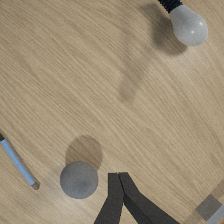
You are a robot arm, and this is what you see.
Tell me how far the end effector's fingertips are from the ball. -> 4.5 centimeters
how much left or right till im lined up with the cube -> Right 17.2 centimeters
Quick one: fingertip distance to the pen? -> 12.9 centimeters
Under 30 centimeters from my fingertips to the bulb? Return a boolean. -> True
Estimate how much forward motion is left before the fingertips draw even with the cube. -> 3.9 centimeters
